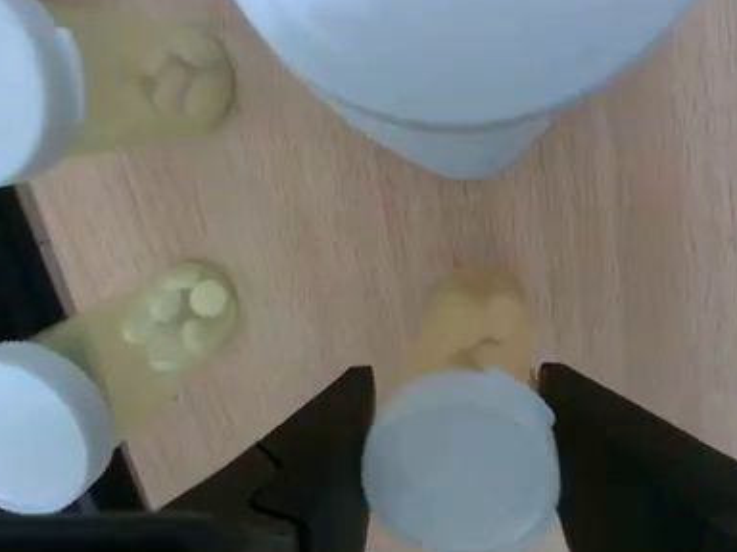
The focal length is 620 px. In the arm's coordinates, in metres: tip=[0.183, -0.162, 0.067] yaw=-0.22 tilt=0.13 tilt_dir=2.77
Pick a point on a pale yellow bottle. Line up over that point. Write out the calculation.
Pale yellow bottle: at (461, 413)
Where the gripper would land: (455, 394)
Error right in the image ≈ 0.001 m
Error up in the image ≈ 0.013 m, after correcting for the viewing angle (in raw pixels, the point is below the landing spot)
Image right, in the arm's axes = (cos(yaw), sin(yaw)) = (cos(-0.22), sin(-0.22)) = (0.976, -0.218)
Image up, in the arm's axes = (-sin(yaw), cos(yaw)) = (0.218, 0.976)
Move = error right * image right + error up * image up = 0.001 * (0.976, -0.218) + 0.013 * (0.218, 0.976) = (0.004, 0.012) m
Target = tip + move = (0.183, -0.162) + (0.004, 0.012) = (0.187, -0.150) m
Distance to move = sqrt(0.004^2 + 0.012^2) = 0.013 m
Lined up before moving (within 0.02 m)? 0.013 < 0.02, so yes
